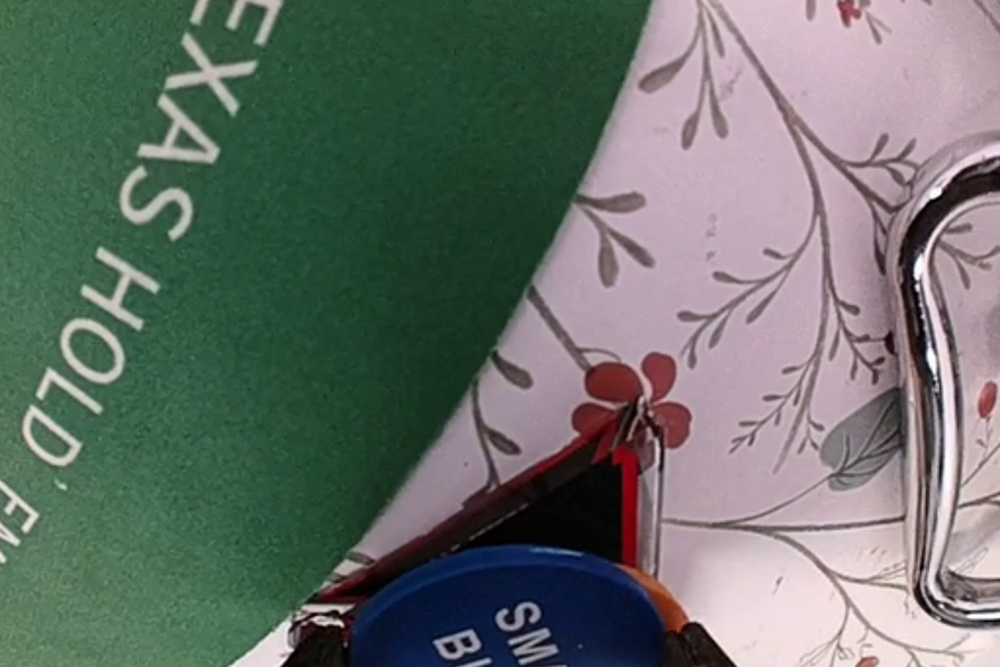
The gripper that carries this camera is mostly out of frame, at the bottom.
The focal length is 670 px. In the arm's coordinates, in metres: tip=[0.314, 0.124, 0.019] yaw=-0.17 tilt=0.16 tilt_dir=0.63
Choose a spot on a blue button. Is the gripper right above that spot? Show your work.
Blue button: pixel (501, 654)
Going straight down, the gripper lands at: (507, 660)
Offset right in the image ≈ -0.002 m
Offset up in the image ≈ 0.006 m
Image right, in the arm's axes = (cos(yaw), sin(yaw)) = (cos(-0.17), sin(-0.17)) = (0.986, -0.169)
Image up, in the arm's axes = (-sin(yaw), cos(yaw)) = (0.169, 0.986)
Move = offset right × image right + offset up × image up = -0.002 × (0.986, -0.169) + 0.006 × (0.169, 0.986) = (-0.001, 0.006) m
Target = tip + move = (0.314, 0.124) + (-0.001, 0.006) = (0.313, 0.130) m
Length of the move = √((-0.001)² + 0.006²) = 0.006 m
Lined up (within 0.02 m)? 0.006 < 0.02, so yes
